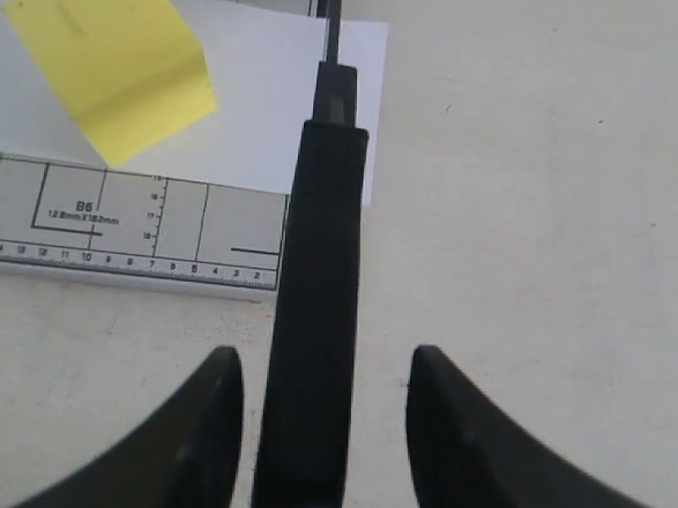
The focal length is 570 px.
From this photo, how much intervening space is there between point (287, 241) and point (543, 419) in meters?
0.23

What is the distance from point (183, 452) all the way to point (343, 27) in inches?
12.52

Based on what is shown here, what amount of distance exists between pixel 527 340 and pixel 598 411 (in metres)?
0.05

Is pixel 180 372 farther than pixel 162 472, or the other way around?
pixel 180 372

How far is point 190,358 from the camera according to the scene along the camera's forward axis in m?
0.30

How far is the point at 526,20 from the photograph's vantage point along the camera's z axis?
0.36 meters

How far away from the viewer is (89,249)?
26.7 cm

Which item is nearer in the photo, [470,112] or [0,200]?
[0,200]

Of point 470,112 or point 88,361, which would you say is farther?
point 470,112

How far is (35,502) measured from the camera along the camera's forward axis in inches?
2.56

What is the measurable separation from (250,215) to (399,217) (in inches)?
3.55

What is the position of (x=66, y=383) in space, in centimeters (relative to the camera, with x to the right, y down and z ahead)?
(-13.7, 6.5, 28.9)

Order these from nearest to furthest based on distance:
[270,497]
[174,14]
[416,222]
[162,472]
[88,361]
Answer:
[162,472] < [270,497] < [174,14] < [88,361] < [416,222]

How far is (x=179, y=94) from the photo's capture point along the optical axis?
25.1 centimetres

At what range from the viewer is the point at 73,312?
0.30 meters

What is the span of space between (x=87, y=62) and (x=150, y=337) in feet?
0.46

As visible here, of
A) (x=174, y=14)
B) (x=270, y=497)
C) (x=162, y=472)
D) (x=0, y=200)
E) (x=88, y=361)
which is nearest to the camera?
(x=162, y=472)

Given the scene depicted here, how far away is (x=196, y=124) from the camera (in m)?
0.29

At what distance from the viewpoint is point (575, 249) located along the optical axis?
0.33m

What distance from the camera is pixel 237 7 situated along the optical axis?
30.4 cm

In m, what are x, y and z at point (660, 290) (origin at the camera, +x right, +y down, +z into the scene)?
(0.181, 0.020, 0.328)

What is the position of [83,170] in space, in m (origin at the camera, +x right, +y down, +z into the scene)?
(-0.124, -0.041, 0.276)

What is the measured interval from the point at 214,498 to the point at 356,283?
0.191ft
